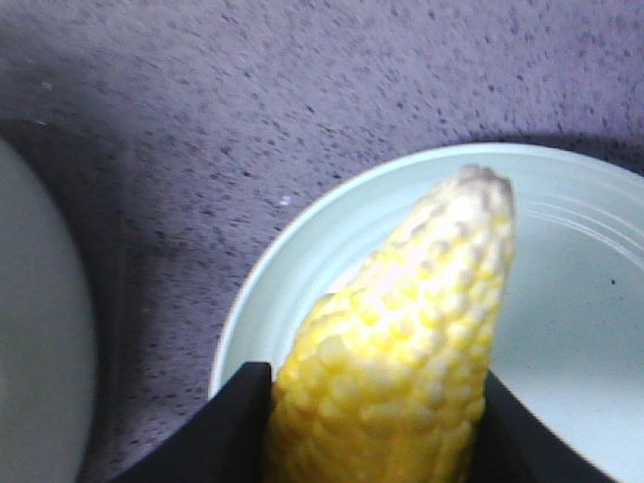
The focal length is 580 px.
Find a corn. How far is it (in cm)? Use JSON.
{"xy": [370, 435], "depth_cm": 9.3}
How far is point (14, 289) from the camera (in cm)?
20.7
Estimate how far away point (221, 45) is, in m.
0.255
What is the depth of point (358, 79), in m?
0.236
